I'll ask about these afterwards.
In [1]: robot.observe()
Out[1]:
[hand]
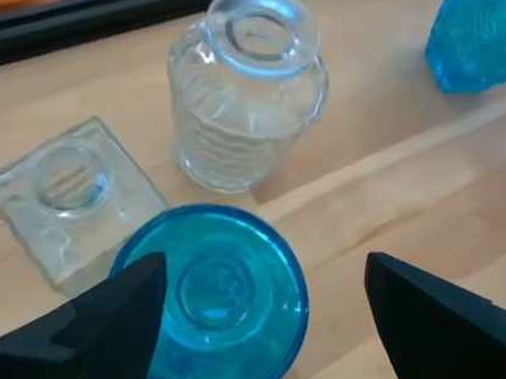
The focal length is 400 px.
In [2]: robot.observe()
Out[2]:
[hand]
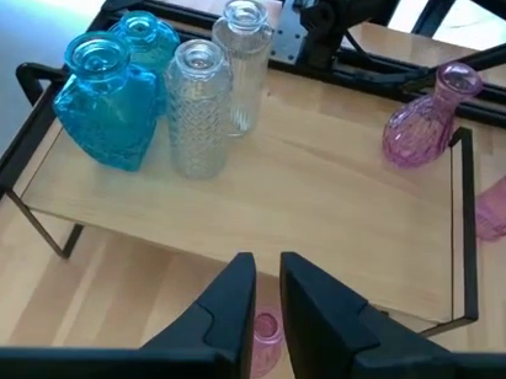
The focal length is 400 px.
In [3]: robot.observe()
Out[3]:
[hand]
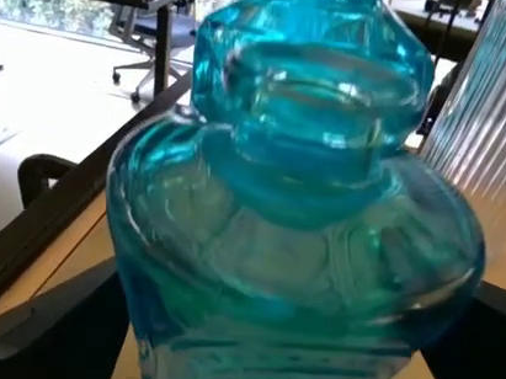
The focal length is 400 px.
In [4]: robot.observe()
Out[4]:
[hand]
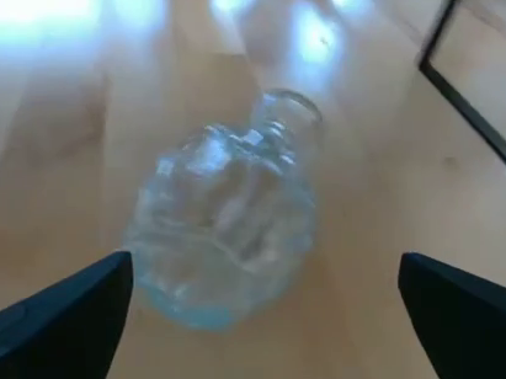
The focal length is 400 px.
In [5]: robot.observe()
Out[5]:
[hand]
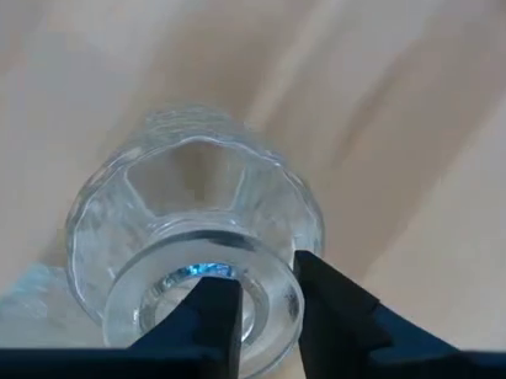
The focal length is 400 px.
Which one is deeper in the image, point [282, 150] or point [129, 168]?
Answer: Point [282, 150].
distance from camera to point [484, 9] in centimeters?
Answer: I'd say 17.3 centimetres.
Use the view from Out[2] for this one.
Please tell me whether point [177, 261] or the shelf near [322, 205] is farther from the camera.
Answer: Farther: point [177, 261]
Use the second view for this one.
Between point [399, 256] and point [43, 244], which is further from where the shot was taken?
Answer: Point [43, 244], it's more distant.
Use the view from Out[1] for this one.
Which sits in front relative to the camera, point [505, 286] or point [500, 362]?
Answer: Point [500, 362] is in front.
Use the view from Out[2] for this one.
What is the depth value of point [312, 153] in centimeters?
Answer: 43.2 centimetres, roughly.
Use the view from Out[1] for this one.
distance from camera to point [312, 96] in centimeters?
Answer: 17.4 centimetres from the camera.
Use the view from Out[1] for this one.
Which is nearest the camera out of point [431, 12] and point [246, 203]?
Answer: Point [246, 203] is in front.
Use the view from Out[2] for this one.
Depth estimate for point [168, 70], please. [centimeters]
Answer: Roughly 29.8 centimetres.
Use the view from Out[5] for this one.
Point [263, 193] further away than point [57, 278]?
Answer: No.
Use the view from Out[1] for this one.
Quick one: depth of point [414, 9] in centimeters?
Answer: I'd estimate 33.5 centimetres.
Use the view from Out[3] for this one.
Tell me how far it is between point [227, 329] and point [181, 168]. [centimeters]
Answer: It's about 3.0 centimetres.
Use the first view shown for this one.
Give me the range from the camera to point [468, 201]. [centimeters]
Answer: It's 27.0 centimetres away.
